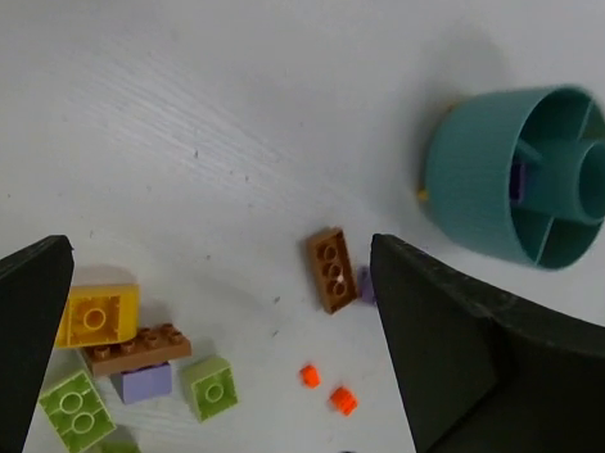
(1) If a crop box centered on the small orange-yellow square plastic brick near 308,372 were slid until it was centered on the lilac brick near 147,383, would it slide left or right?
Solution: left
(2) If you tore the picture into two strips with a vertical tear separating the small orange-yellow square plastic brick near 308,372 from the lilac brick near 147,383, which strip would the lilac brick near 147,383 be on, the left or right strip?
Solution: left
